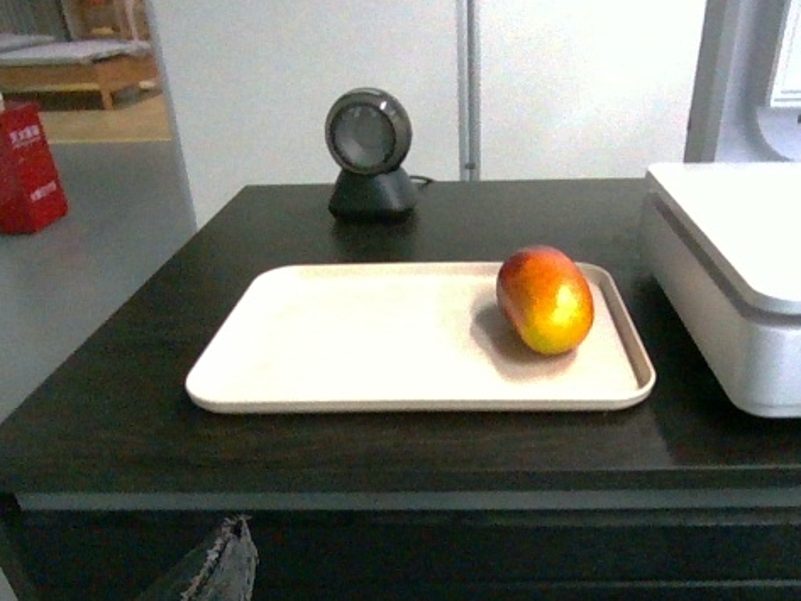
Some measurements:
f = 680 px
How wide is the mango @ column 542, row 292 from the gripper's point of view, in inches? Best guess: 2.3 inches.
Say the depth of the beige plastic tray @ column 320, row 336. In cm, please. Its depth is about 51.1 centimeters.
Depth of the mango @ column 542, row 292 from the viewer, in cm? Depth: 45.7 centimeters.
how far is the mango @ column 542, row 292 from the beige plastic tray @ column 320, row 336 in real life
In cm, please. Best guess: 17.1 centimeters.
